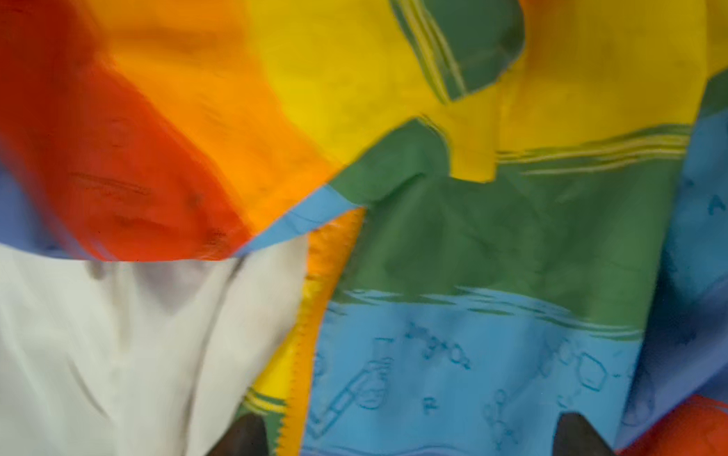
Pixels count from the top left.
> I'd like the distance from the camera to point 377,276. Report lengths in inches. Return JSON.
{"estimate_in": 7.4}
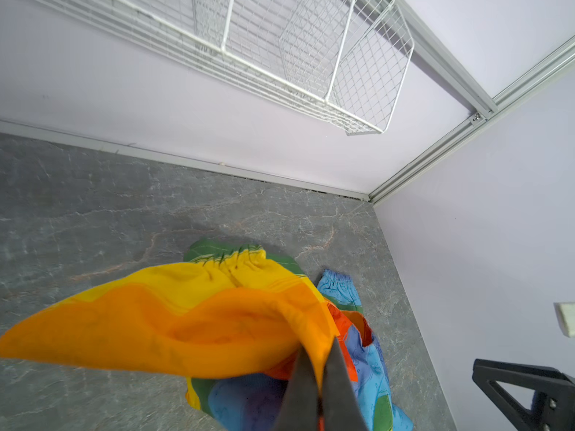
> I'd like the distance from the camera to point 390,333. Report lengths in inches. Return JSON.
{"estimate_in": 22.6}
